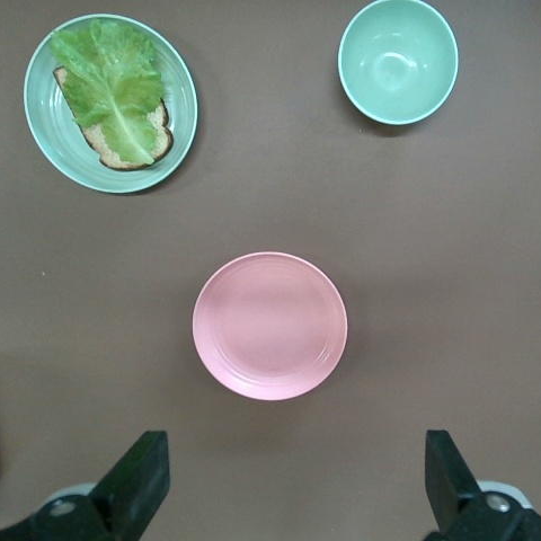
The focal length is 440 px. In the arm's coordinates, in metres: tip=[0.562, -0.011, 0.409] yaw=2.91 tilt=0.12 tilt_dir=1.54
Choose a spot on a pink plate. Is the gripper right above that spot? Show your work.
Pink plate: at (268, 318)
Going straight down, the gripper lands at: (310, 262)
Offset right in the picture ≈ -0.058 m
Offset up in the picture ≈ -0.078 m
Picture right, in the arm's axes = (cos(yaw), sin(yaw)) = (cos(2.91), sin(2.91)) = (-0.973, 0.230)
Picture up, in the arm's axes = (-sin(yaw), cos(yaw)) = (-0.230, -0.973)
Move = offset right · picture right + offset up · picture up = -0.058 · (-0.973, 0.230) + (-0.078) · (-0.230, -0.973) = (0.074, 0.063) m
Goal = tip + move = (0.562, -0.011) + (0.074, 0.063) = (0.636, 0.052) m
Length of the move = √(0.074² + 0.063²) = 0.097 m
Lined up (within 0.02 m)? 0.097 ≥ 0.02, so no
